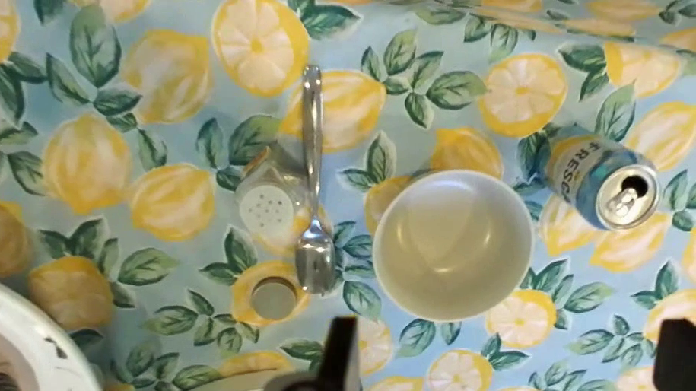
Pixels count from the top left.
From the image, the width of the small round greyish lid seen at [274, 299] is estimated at 4.6 cm.
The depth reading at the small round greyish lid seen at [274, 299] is 54.6 cm.
